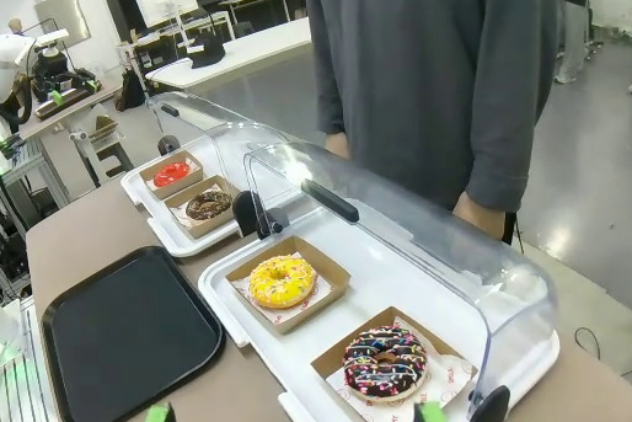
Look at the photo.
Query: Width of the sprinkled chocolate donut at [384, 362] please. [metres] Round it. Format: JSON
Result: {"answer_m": 0.09}
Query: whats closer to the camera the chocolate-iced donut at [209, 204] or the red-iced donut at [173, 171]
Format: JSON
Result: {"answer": "chocolate-iced donut"}
